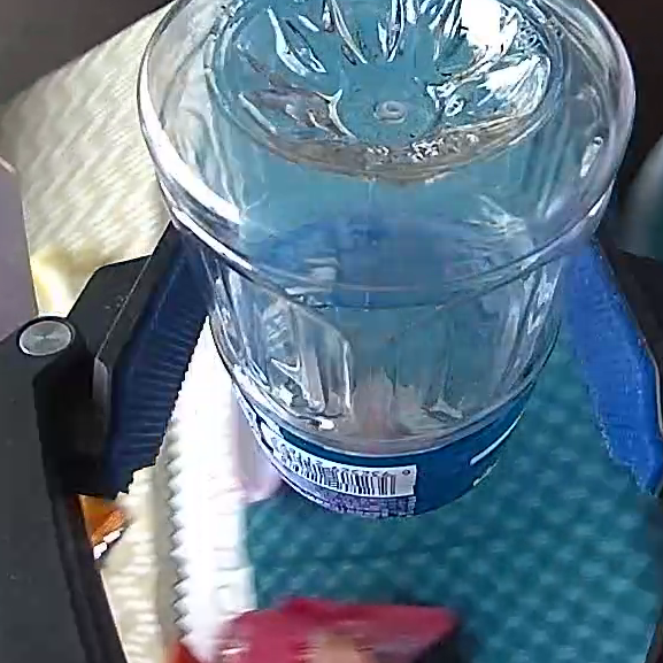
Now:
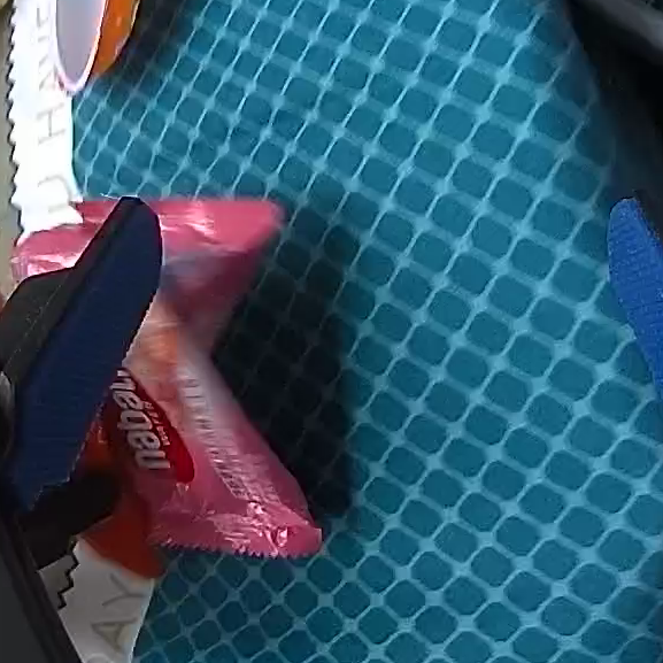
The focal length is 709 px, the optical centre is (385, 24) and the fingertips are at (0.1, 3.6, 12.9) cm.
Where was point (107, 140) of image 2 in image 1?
[278, 533]
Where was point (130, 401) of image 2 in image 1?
out of view
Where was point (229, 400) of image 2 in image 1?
out of view
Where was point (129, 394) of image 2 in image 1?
out of view
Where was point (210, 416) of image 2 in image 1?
out of view
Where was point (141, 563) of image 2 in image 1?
out of view
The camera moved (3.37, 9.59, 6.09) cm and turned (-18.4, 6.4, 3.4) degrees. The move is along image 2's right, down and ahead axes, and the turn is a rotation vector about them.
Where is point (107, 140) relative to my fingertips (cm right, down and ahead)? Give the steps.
In image 1: (278, 533)
Lens distortion: noticeable, but triangulation still works here
With the camera's turn undone = (278, 533) rotated by (18.4, -6.4, -3.4) degrees = (238, 257)
Parallax in x = 238 − 107 = 131 px
Pixels from centre = 238 − 385 = -147 px
Depth = (focal length × move right − pixels from centre × move ahead) / parallax = (709 × 3.37 − (-147) × 6.09) / 131 = (2389.33 − (-895.23)) / 131 = 3284.56 / 131 = 25.1 cm
Right of the camera ≈ -10.5 cm
Down from the camera ≈ 4.4 cm
From the fingertips = (right, down, depth) − fingertips = (-10.5, 4.4, 25.1) − (0.1, 3.6, 12.9) = (-10.6, 0.8, 12.2) cm
Is that point where the fingertips would close? no
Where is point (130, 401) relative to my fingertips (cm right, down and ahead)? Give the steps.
In image 1: out of view, so can't triangulate
Estimated depth ≈ 16.6 cm
Right of the camera ≈ -7.0 cm
Down from the camera ≈ 10.4 cm
From the fingertips = (right, down, depth) − fingertips = (-7.0, 10.4, 16.6) − (0.1, 3.6, 12.9) = (-7.1, 6.8, 3.7) cm
Is that point where the fingertips would close? no
